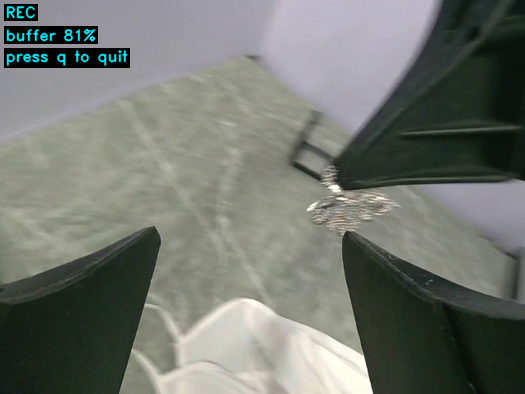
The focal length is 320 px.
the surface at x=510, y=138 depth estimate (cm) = 13.9
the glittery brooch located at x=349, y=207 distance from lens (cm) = 15.8
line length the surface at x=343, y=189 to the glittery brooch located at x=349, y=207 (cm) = 1.2
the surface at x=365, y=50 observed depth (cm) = 62.6
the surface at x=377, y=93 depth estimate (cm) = 65.7
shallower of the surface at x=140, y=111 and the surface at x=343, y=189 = surface at x=343, y=189
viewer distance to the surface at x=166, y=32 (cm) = 52.4
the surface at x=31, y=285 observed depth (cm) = 8.1
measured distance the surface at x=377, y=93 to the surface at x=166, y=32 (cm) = 42.1
